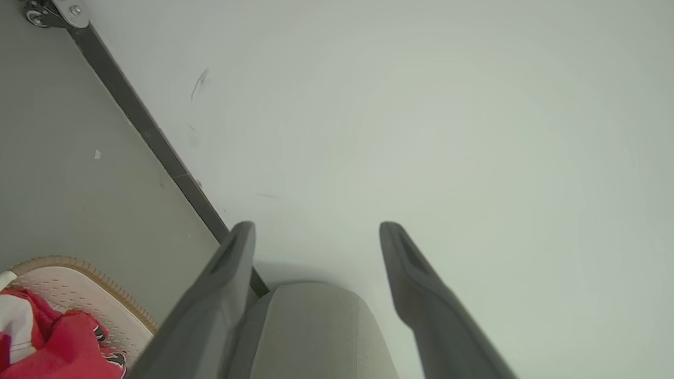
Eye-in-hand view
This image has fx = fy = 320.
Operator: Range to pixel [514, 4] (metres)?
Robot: That's 0.435 m.
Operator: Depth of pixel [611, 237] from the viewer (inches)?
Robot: Somewhere near 25.6 in.
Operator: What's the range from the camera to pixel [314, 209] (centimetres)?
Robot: 69.2 cm, roughly.
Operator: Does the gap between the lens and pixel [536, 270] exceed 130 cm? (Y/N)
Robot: N
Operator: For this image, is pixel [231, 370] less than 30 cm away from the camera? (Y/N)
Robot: N
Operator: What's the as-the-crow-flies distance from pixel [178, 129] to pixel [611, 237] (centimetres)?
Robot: approx 89.8 cm
